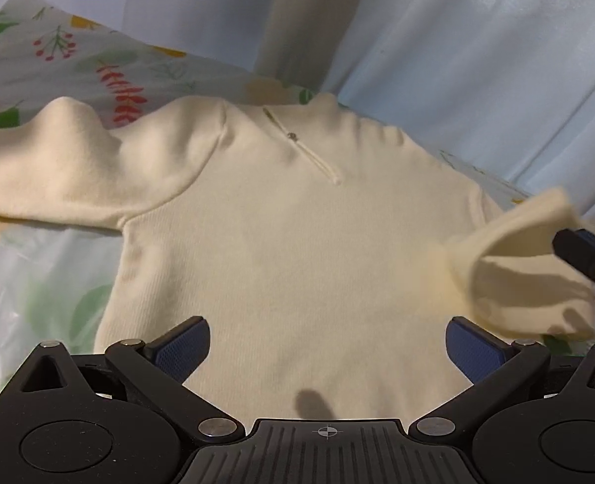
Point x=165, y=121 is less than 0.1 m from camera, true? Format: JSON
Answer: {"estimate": false}
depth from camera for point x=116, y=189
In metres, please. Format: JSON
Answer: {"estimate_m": 0.256}
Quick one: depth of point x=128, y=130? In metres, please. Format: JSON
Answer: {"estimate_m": 0.313}
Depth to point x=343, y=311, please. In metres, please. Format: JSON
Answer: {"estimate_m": 0.262}
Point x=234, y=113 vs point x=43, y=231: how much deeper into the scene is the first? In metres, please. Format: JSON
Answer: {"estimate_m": 0.132}
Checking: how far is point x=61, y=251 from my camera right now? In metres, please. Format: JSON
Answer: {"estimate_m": 0.219}
